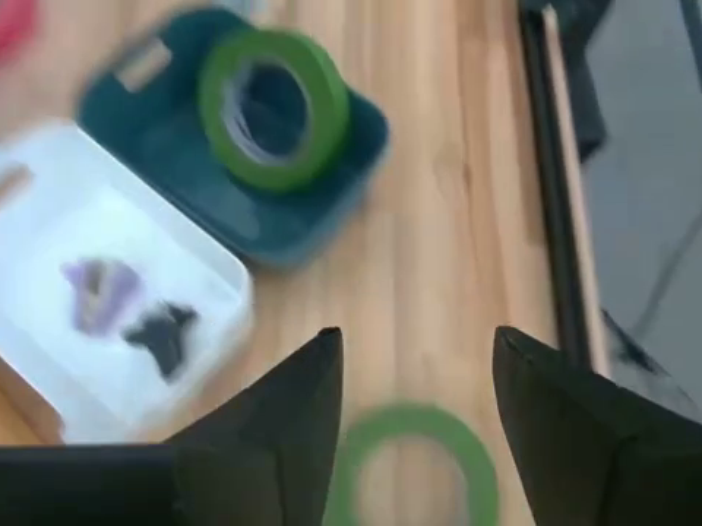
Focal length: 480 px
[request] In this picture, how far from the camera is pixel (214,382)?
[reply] Maybe 35.4 cm.
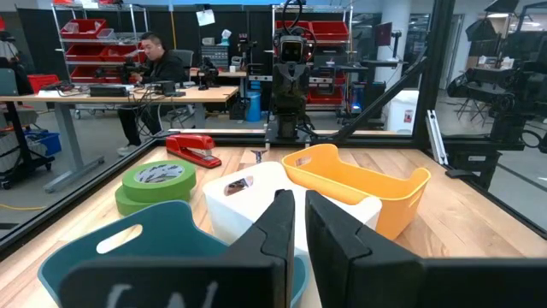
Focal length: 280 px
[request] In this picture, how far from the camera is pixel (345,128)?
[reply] Maybe 74.6 cm.
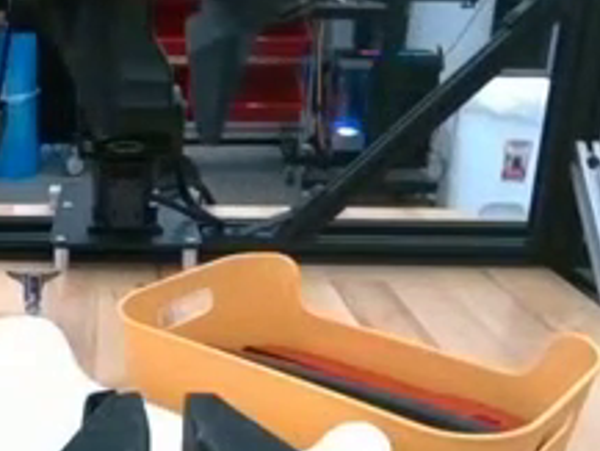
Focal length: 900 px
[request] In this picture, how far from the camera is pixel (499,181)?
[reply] Maybe 390.9 cm.
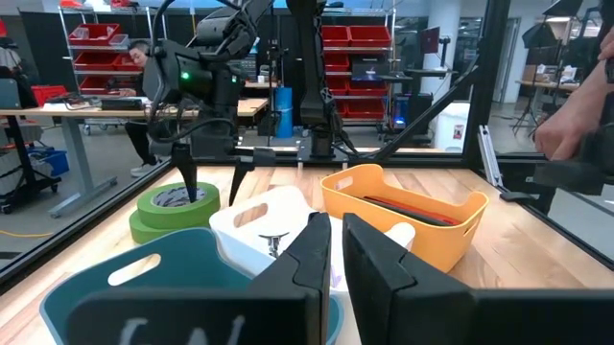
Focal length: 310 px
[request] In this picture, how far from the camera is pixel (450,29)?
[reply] Maybe 400.8 cm.
